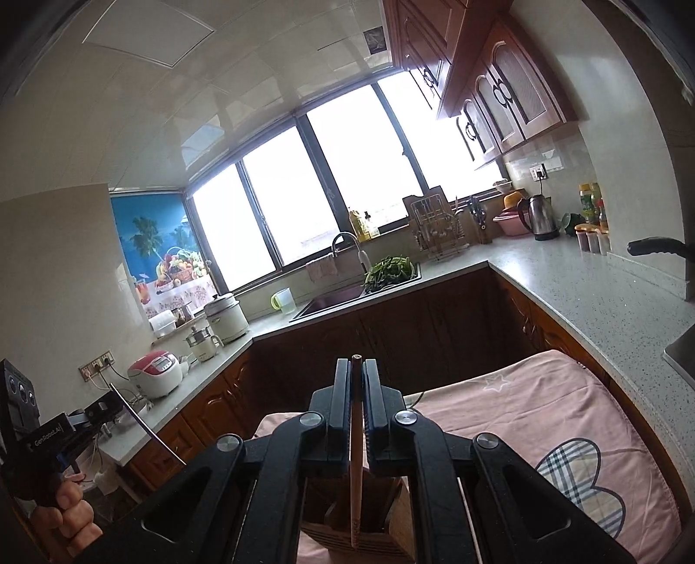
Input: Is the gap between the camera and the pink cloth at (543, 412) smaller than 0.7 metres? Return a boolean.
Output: True
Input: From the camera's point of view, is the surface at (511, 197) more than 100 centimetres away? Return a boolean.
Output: True
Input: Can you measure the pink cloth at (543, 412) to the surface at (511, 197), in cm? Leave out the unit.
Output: 144.3
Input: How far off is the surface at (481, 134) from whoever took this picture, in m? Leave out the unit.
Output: 1.156
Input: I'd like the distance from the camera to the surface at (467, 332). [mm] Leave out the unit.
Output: 1306
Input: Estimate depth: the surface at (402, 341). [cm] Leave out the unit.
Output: 140.6
